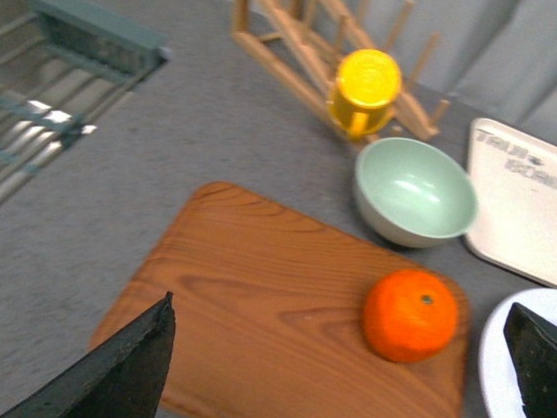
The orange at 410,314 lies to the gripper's right.
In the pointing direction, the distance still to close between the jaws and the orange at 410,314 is 0.157 metres.
